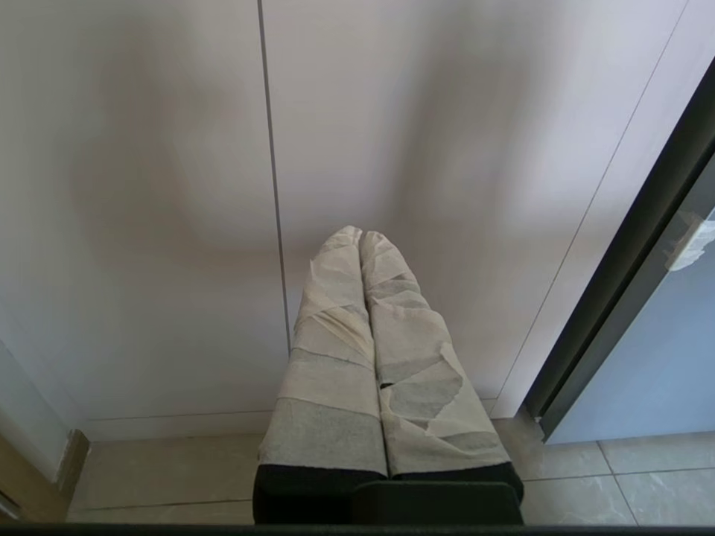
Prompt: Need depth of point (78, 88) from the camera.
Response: 507 mm.

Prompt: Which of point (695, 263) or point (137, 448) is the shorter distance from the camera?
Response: Point (695, 263).

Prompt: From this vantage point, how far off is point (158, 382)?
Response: 917 mm.

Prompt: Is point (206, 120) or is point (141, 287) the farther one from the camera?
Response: Point (141, 287).

